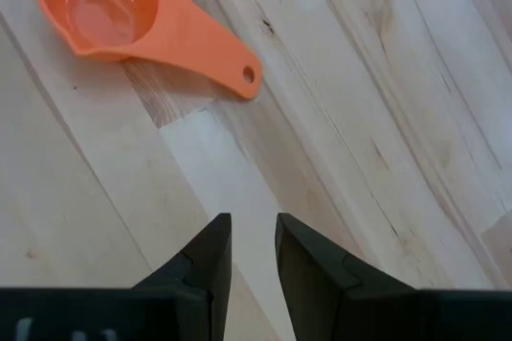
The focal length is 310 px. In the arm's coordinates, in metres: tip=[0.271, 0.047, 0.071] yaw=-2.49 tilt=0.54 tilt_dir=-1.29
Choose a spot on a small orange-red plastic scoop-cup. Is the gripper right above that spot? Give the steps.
Small orange-red plastic scoop-cup: pixel (157, 30)
Where the gripper would land: (215, 222)
Gap right in the image ≈ -0.037 m
Gap up in the image ≈ 0.103 m
Image right, in the arm's axes = (cos(yaw), sin(yaw)) = (cos(-2.49), sin(-2.49)) = (-0.795, -0.606)
Image up, in the arm's axes = (-sin(yaw), cos(yaw)) = (0.606, -0.795)
Move = gap right × image right + gap up × image up = -0.037 × (-0.795, -0.606) + 0.103 × (0.606, -0.795) = (0.092, -0.059) m
New position = tip + move = (0.271, 0.047) + (0.092, -0.059) = (0.363, -0.012) m
Length of the move = √(0.092² + (-0.059)²) = 0.109 m
Lined up (within 0.02 m)? 0.109 ≥ 0.02, so no
